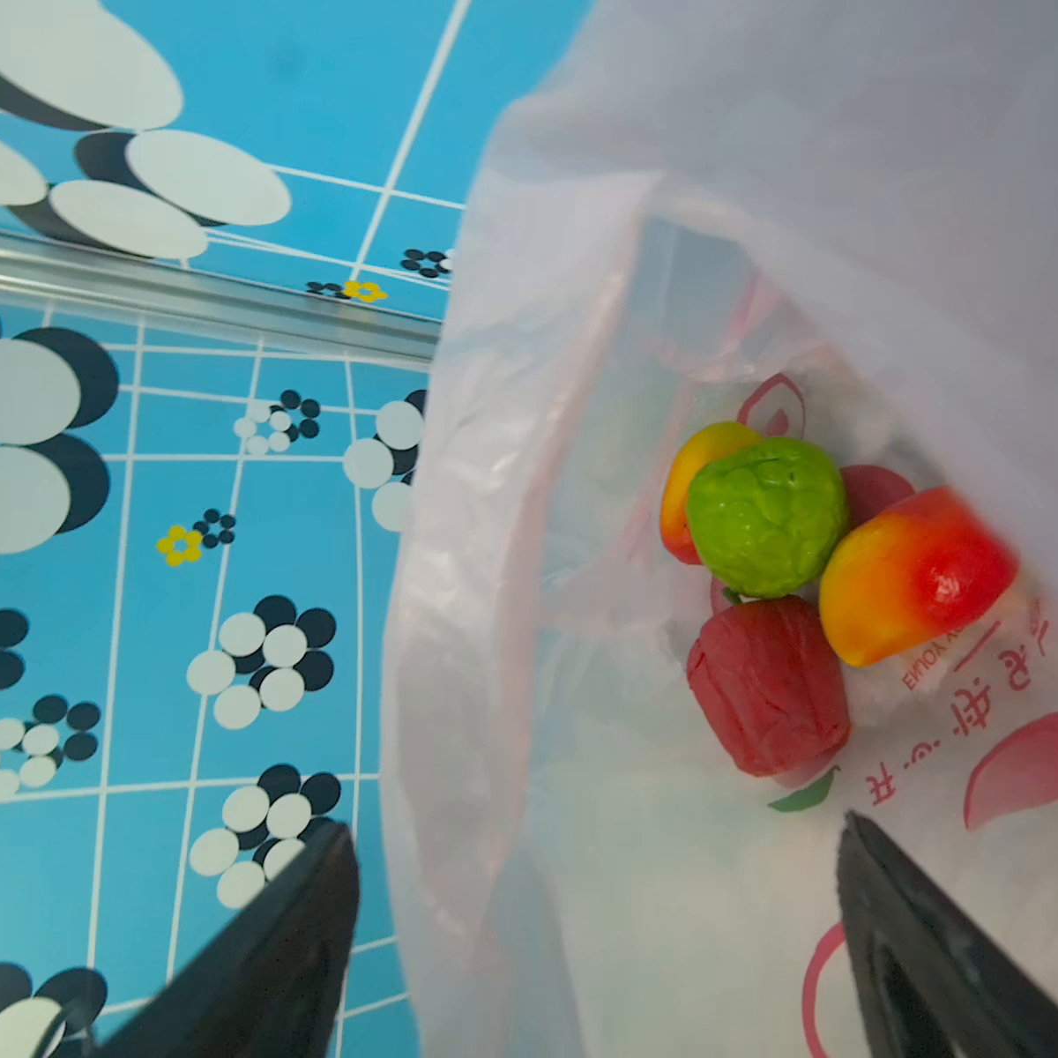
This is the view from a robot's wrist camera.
Relative to the red fruit at (x=768, y=681), where is the mango at (x=909, y=571) along the camera's left/right, up/down and forward/back axes? A rough figure will do. Answer: Right 1 inch, up 2 inches and back 2 inches.
Horizontal centring check: should the bumpy green fruit at (x=768, y=512) move left or right, with the camera held still? Answer: Left.
Would the bumpy green fruit at (x=768, y=512) be too wide for fingers opened to 1 inch? Answer: Yes.
In the image, is the red fruit at (x=768, y=681) down or up with respect to the bumpy green fruit at (x=768, y=512)? Answer: Down.
